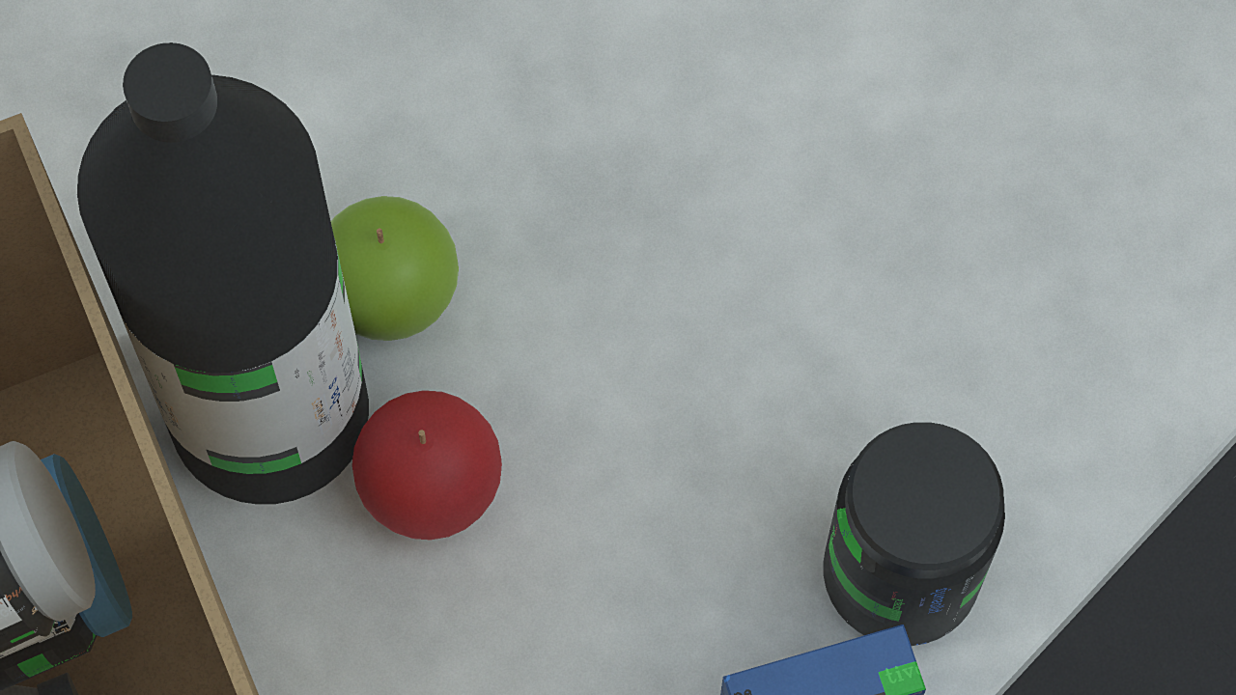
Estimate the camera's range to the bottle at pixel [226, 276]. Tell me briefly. Close to 39.8 inches.
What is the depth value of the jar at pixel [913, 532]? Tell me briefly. The depth is 43.9 inches.
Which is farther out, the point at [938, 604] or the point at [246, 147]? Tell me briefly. Looks like the point at [938, 604].
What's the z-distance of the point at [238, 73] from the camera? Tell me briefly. Somewhere near 51.5 inches.
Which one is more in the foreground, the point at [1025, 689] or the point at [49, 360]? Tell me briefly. The point at [49, 360], it seems.
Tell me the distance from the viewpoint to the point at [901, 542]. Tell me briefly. Close to 43.8 inches.
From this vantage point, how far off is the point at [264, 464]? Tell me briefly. 46.5 inches or so.
